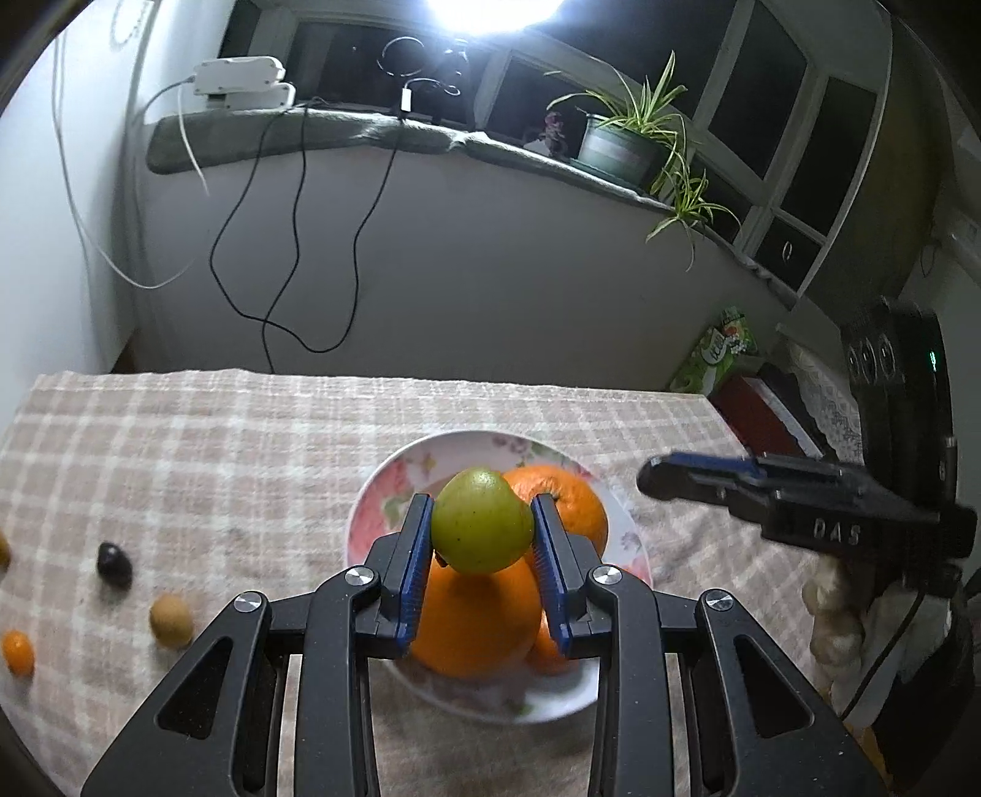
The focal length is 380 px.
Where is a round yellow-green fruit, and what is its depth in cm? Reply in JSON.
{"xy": [482, 520], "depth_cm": 10.1}
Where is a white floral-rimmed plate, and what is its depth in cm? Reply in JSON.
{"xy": [374, 509], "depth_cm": 18.8}
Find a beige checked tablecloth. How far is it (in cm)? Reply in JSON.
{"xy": [215, 454], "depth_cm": 20.1}
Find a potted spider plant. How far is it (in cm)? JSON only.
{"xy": [626, 141], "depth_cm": 49.2}
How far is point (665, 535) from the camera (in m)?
0.269
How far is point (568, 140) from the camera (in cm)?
100.4
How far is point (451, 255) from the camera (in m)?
0.524
